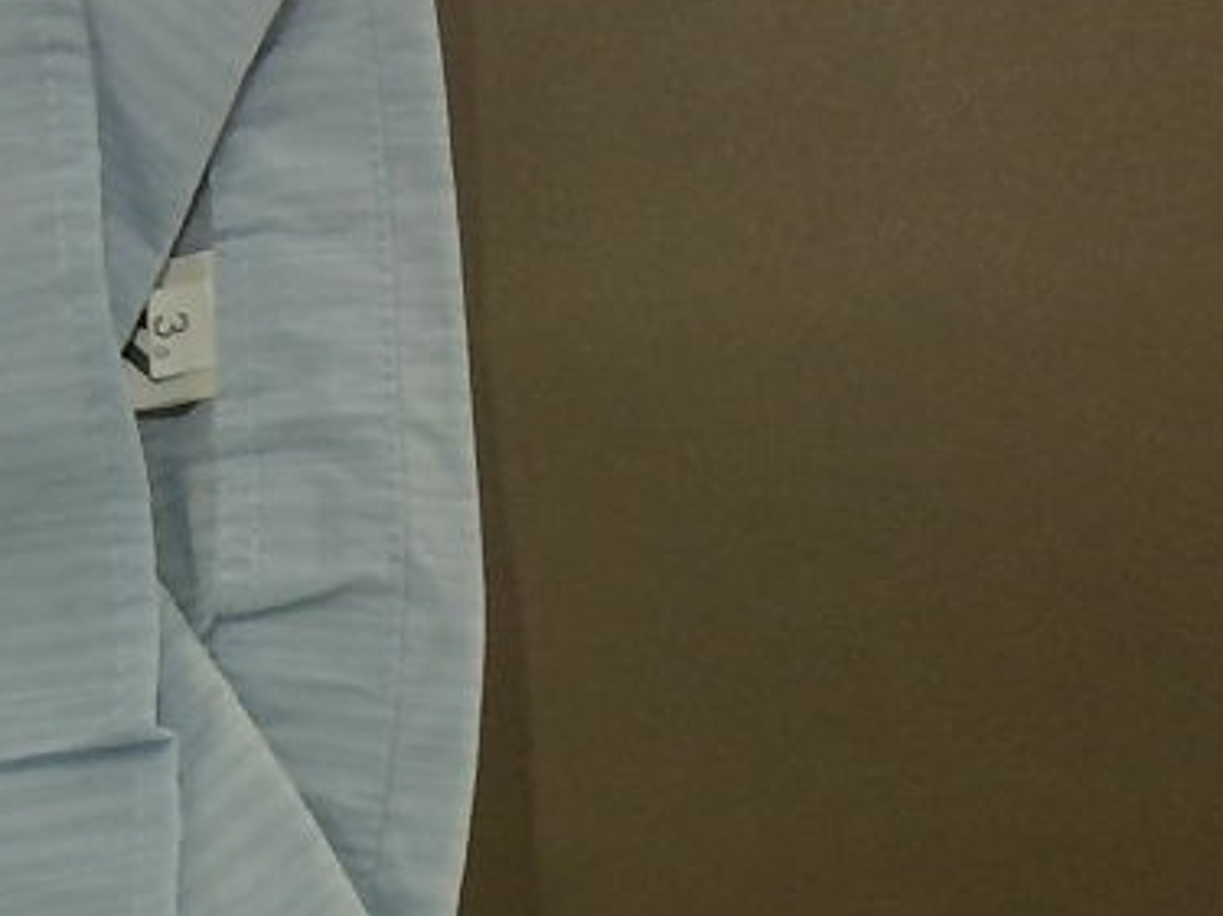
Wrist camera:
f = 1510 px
**Question:** How wide should I open the fingers to get around the label, in cm?
**Answer:** 1.4 cm.

**Question:** What's the overall length of the label?
A: 3.5 cm B: 5.1 cm C: 2.3 cm
**Answer:** C

